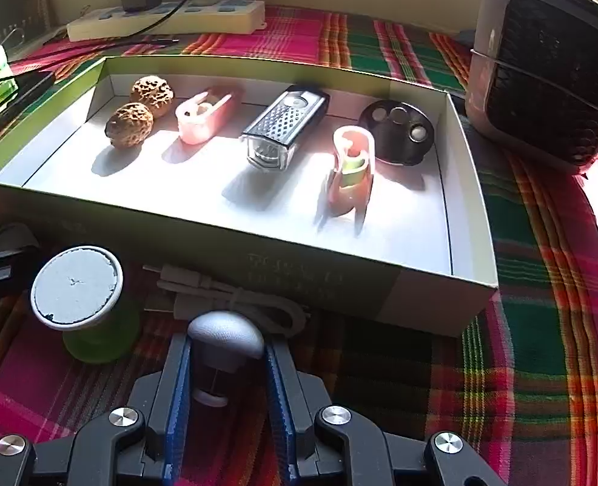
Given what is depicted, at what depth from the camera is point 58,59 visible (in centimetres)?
33.4

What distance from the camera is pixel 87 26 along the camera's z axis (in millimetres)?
361

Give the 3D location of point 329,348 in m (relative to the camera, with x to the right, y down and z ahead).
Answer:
(0.012, 0.039, 0.135)

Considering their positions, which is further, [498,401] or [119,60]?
[119,60]

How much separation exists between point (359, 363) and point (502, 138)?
19.9 cm

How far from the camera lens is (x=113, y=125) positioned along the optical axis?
18.7 cm

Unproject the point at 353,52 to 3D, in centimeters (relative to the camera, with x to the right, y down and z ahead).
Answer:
(6.2, -19.0, 34.1)

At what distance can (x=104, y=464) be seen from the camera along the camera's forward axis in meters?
0.056

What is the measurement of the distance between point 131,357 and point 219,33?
361 millimetres

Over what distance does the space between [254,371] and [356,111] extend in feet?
0.573

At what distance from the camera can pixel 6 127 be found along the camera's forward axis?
0.227 m

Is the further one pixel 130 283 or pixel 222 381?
pixel 130 283

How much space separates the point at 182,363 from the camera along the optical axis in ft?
0.323

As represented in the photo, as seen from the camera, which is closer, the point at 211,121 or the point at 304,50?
the point at 211,121

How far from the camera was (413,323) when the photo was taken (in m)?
0.138

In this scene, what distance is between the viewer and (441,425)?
11.8 centimetres

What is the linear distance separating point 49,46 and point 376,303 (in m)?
0.528
